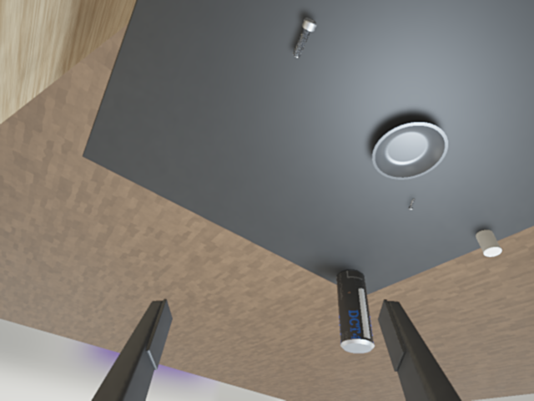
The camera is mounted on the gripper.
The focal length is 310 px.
**How far are the fingers' ends from the bowl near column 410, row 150?
[a] 0.133m
[b] 0.325m
[c] 0.508m
[d] 0.208m**
[b] 0.325m

**If we only count the gripper's forward direction, how far is the bolt near column 304, row 35 from the fingertips?
[a] 0.132m
[b] 0.252m**
[b] 0.252m

**Should the hand be moved left or right to match up with the point at column 392, row 98?
[a] right
[b] left**
[a] right

**tcp to the point at column 392, row 98 along the approach axis, how far
[a] 0.511m
[b] 0.266m
[c] 0.984m**
[b] 0.266m

**How much space is there between your fingertips and the point at column 487, row 129?
[a] 0.164m
[b] 0.788m
[c] 0.359m**
[c] 0.359m

**Report fingertip-to-point at column 188, row 201 range.
[a] 1.112m
[b] 1.872m
[c] 0.661m
[d] 0.393m**
[d] 0.393m

